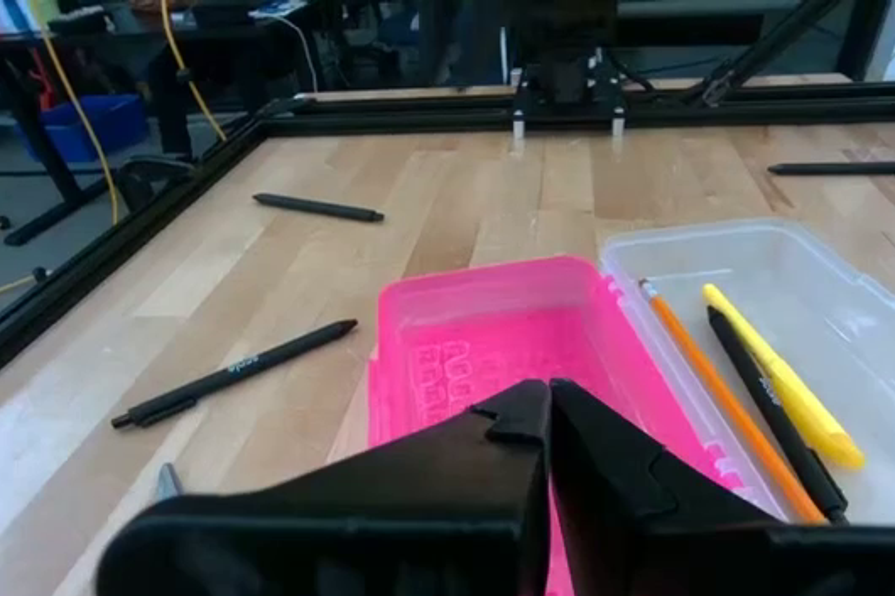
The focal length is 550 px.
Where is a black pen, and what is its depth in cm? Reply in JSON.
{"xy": [178, 399], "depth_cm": 30.7}
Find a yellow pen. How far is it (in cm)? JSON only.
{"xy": [816, 422], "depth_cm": 25.2}
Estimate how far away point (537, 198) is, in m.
0.482
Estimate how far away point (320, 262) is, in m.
0.424
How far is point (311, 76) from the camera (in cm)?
187.0
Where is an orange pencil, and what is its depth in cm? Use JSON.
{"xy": [779, 470], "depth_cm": 24.1}
